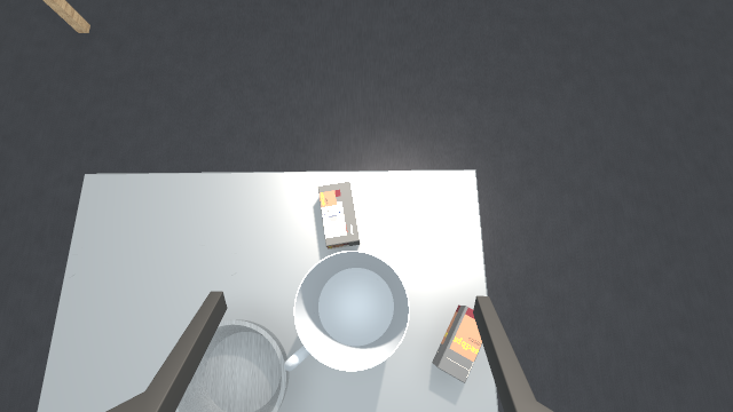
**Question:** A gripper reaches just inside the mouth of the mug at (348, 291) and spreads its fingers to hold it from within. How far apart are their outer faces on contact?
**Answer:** 9.6cm

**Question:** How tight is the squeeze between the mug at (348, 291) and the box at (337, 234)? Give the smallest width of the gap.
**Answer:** 2.4cm

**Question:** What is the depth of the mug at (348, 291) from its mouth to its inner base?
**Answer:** 11.6cm

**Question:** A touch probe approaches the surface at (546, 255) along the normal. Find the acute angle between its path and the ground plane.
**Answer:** 90 degrees

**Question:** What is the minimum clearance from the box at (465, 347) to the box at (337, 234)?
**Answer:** 13.6cm

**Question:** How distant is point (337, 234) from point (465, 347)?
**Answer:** 18.3cm

